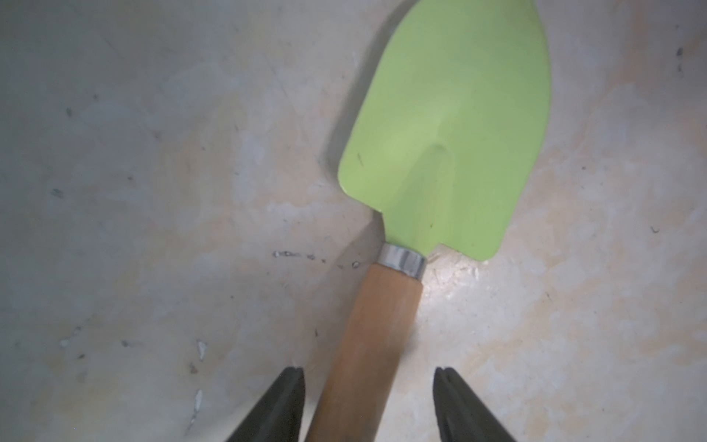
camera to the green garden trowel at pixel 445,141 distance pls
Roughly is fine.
9 cm.
